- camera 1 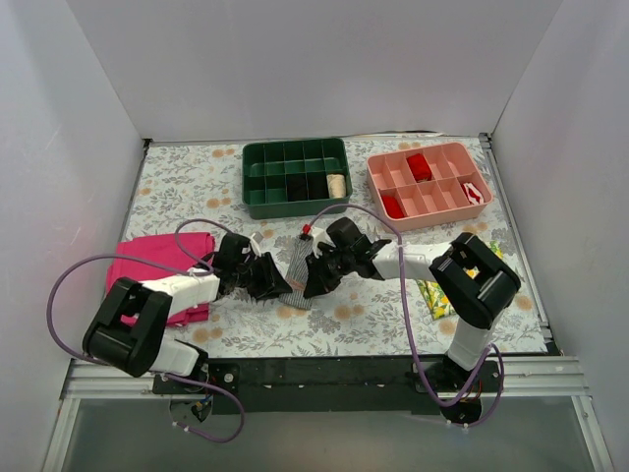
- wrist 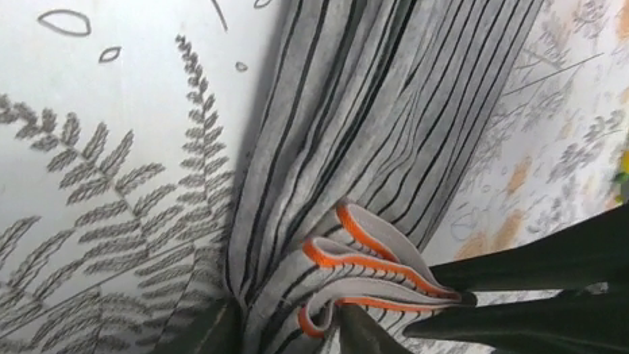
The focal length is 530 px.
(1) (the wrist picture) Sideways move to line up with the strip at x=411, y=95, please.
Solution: right 3.4 centimetres
